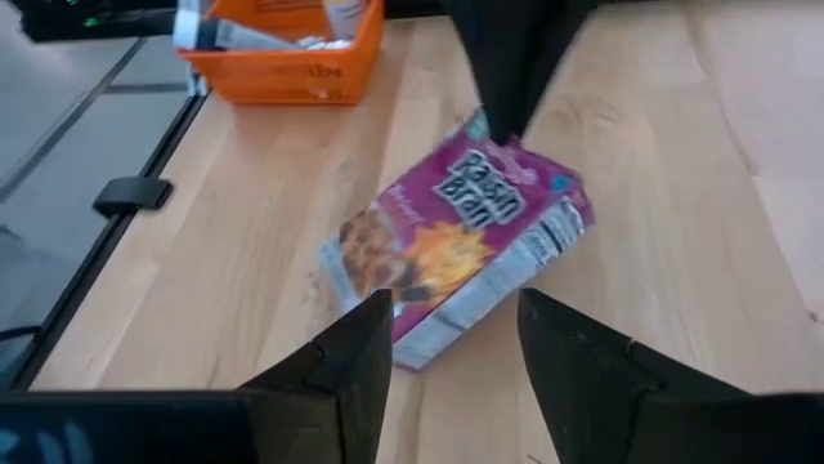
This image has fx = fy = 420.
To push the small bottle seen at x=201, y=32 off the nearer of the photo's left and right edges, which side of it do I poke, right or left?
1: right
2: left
1
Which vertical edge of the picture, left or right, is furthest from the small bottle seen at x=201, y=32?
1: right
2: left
1
